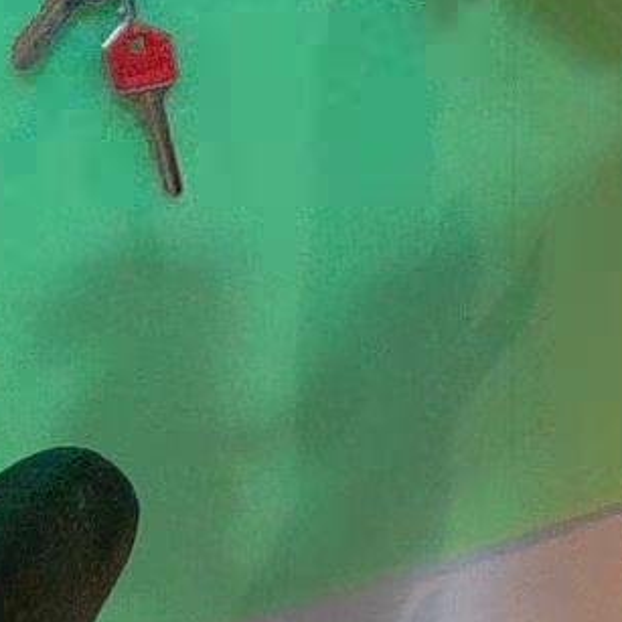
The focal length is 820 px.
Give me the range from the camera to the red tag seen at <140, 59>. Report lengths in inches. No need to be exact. 9 in
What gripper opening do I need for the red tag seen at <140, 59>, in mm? 19 mm
